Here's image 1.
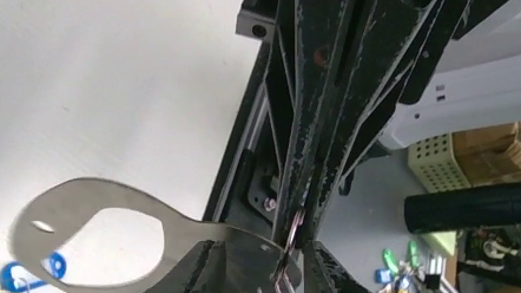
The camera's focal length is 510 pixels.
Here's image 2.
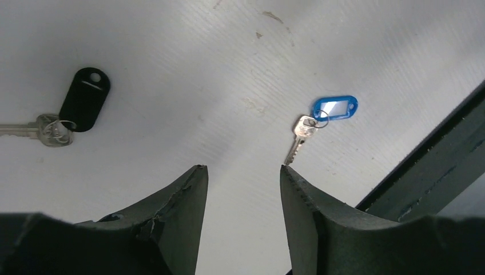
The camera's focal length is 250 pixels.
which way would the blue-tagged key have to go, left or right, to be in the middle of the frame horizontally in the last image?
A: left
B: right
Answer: A
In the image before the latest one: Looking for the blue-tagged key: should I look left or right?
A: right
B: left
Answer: B
